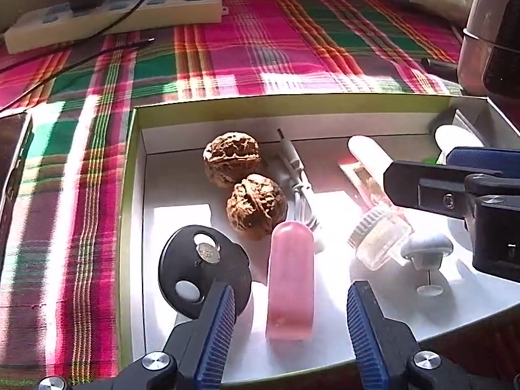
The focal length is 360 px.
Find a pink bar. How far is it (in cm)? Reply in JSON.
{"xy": [291, 268], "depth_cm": 13.8}
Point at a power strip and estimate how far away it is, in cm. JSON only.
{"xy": [190, 4], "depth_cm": 32.1}
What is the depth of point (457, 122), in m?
0.22
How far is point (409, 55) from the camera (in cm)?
34.5
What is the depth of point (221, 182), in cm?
17.7
